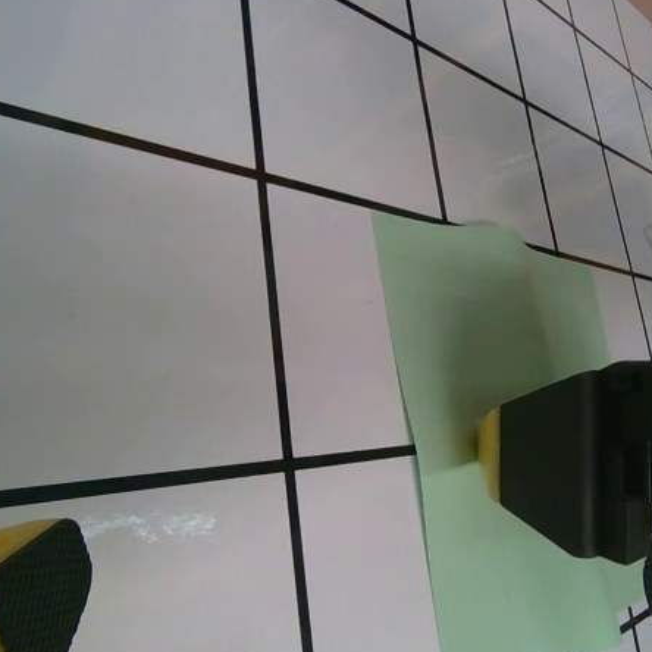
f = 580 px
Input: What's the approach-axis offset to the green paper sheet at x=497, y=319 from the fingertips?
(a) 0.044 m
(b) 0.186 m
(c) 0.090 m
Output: (b)
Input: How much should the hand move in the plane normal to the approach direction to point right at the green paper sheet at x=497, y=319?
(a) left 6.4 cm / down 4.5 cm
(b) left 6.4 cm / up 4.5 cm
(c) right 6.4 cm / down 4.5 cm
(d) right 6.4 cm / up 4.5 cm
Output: (c)
